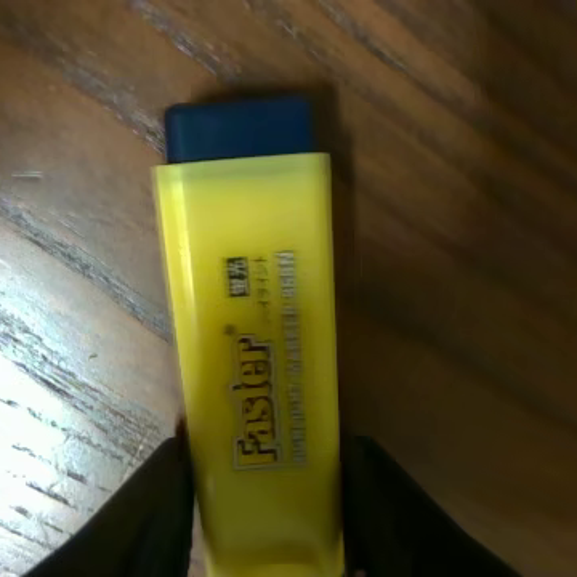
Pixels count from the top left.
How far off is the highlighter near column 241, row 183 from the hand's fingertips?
Estimated at 5.4 cm.
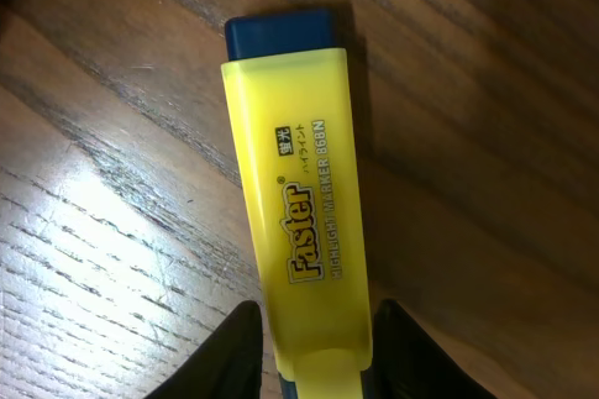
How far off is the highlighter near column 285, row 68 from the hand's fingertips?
Estimated at 6.0 cm.
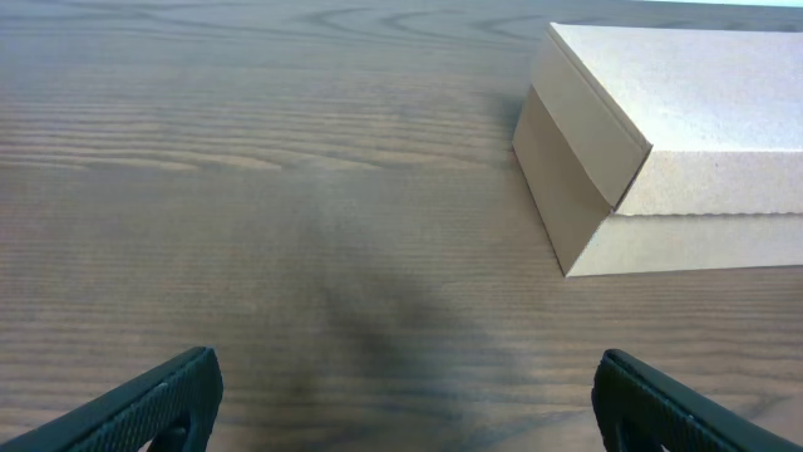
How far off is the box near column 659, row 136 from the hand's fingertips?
Estimated at 16.2 cm.
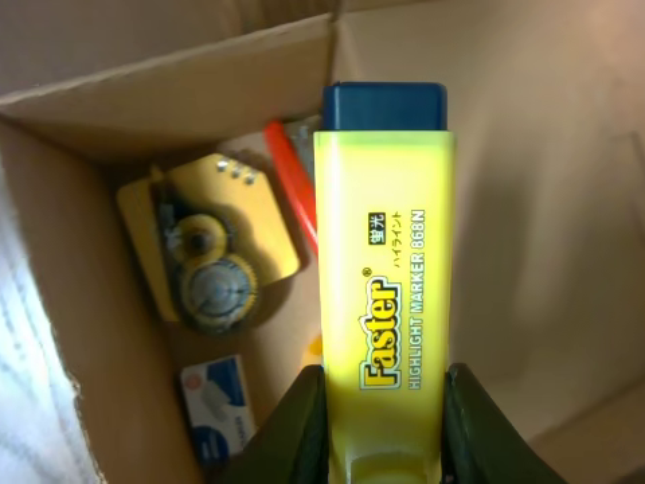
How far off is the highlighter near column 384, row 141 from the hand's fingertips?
Estimated at 5.6 cm.
